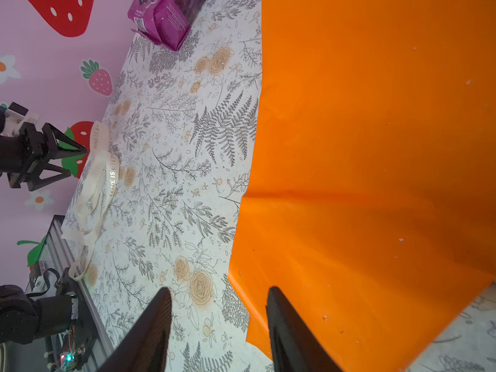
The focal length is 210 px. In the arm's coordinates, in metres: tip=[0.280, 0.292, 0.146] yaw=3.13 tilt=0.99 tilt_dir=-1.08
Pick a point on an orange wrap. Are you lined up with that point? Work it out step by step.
Orange wrap: pixel (378, 226)
Going straight down, the gripper lands at: (287, 283)
Offset right in the picture ~ 0.068 m
Offset up in the picture ~ 0.038 m
Picture right, in the arm's axes = (cos(yaw), sin(yaw)) = (cos(3.13), sin(3.13)) = (-1.000, 0.012)
Picture up, in the arm's axes = (-sin(yaw), cos(yaw)) = (-0.012, -1.000)
Move = offset right * picture right + offset up * picture up = 0.068 * (-1.000, 0.012) + 0.038 * (-0.012, -1.000) = (-0.068, -0.037) m
Target = tip + move = (0.280, 0.292) + (-0.068, -0.037) = (0.212, 0.255) m
Length of the move = sqrt((-0.068)**2 + (-0.037)**2) = 0.077 m
Lined up (within 0.02 m)? 0.077 >= 0.02, so no
